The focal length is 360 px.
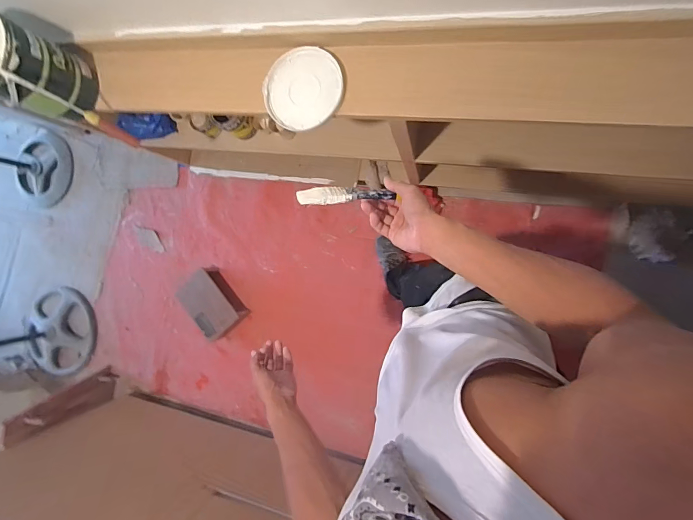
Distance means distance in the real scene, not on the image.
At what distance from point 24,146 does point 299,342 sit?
2001 mm

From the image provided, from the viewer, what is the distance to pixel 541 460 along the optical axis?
0.642ft

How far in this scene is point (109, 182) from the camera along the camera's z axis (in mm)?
1875

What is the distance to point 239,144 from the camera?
123.2 cm

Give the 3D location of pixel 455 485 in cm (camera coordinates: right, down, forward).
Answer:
(6.5, 13.6, 22.1)

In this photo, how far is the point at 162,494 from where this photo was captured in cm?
156.1

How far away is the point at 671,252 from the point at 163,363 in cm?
223.9

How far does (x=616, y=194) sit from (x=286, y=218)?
1.309 m

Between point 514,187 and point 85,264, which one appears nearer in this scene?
point 514,187

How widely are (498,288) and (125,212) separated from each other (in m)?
1.962

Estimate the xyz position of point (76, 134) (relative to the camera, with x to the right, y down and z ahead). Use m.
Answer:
(-1.496, -0.694, 1.908)

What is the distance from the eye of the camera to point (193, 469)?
165.9 cm

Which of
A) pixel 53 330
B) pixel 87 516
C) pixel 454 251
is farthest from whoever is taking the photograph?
pixel 53 330

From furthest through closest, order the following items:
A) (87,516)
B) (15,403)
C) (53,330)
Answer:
(53,330) > (15,403) > (87,516)

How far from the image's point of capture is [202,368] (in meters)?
1.740

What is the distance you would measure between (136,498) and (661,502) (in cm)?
193.0

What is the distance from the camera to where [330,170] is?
1.478 meters

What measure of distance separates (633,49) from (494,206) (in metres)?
0.636

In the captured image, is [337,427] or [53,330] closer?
[337,427]

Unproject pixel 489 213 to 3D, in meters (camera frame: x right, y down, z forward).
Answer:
(0.584, -0.190, 1.481)

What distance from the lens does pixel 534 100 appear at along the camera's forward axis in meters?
1.343

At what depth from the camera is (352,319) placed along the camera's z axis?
62.01 inches
